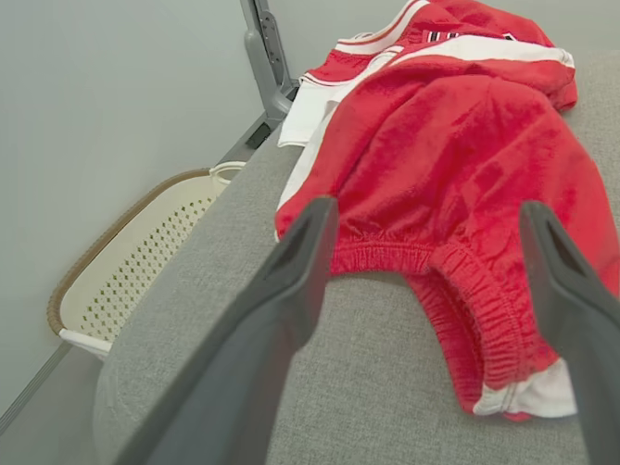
Depth difference? pixel (234, 172) vs. pixel (42, 310). Report lengths in centimeters. Answer in a sentence.
Taking pixel (42, 310) as the reference, pixel (234, 172) is farther away by 11 cm.
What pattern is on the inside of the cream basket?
Rows of small holes or dots
which one is more distant pixel (224, 107) or pixel (163, 49)
Answer in a sentence.
Seen from the camera, of pixel (224, 107) and pixel (163, 49) the further one is pixel (224, 107).
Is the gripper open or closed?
Open
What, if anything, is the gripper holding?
Nothing
What is the depth separation between the garment @ (451, 178) and pixel (101, 290), the farther of the two? Report lengths in centimeters. Answer in a sentence.
The depth gap between the garment @ (451, 178) and the farther pixel (101, 290) is 47 cm.
